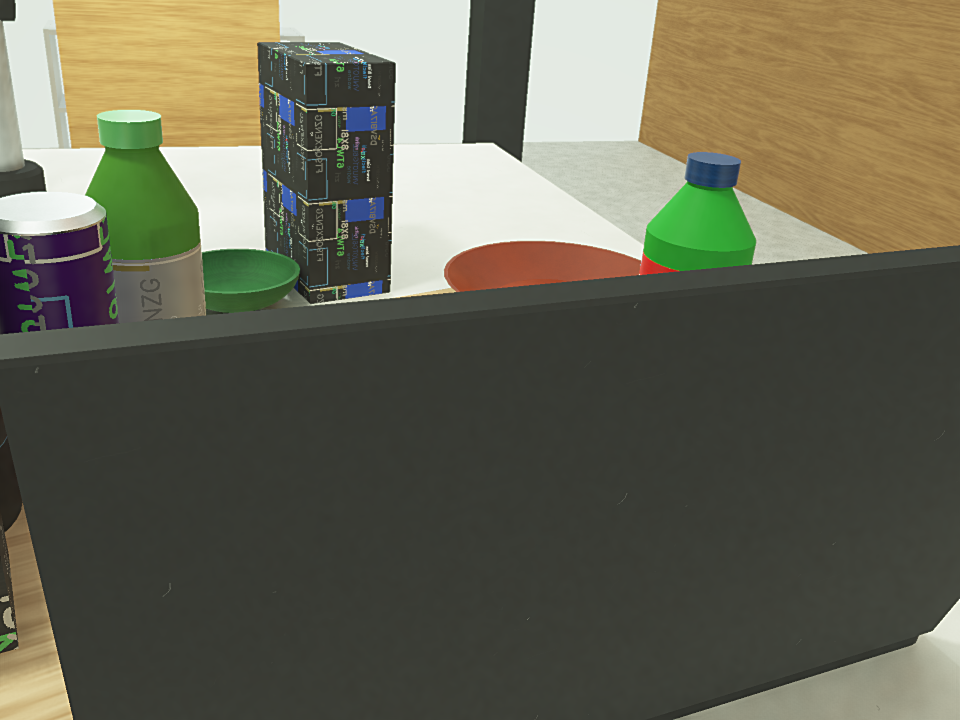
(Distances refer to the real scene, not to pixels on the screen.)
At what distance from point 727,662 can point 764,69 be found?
4499mm

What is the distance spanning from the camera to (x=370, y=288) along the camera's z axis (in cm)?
68.6

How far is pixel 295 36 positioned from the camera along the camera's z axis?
7.274 feet

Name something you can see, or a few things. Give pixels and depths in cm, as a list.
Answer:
- box (328, 165): 62.9 cm

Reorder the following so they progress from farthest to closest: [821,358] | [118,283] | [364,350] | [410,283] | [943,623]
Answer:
[410,283], [118,283], [943,623], [821,358], [364,350]

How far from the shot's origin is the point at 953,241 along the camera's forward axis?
11.210 feet

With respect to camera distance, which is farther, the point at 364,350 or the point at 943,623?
the point at 943,623

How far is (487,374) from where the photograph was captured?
176 millimetres

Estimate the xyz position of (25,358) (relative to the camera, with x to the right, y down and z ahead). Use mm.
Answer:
(-69, 0, 138)

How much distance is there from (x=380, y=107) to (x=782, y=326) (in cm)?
48.1

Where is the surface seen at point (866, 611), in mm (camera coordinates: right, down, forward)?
(142, 92, 336)

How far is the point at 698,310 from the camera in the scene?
187mm

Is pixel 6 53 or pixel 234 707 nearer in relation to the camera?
pixel 234 707

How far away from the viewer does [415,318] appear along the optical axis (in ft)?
0.528

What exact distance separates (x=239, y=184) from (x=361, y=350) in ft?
2.714

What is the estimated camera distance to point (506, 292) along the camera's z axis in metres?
0.171

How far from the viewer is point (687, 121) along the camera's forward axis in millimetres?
5027

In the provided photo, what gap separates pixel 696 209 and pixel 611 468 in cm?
33.7
